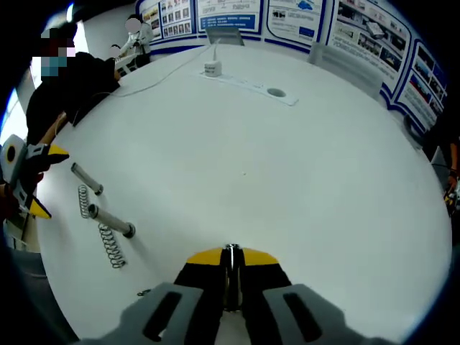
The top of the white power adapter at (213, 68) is 41 mm above the tabletop.
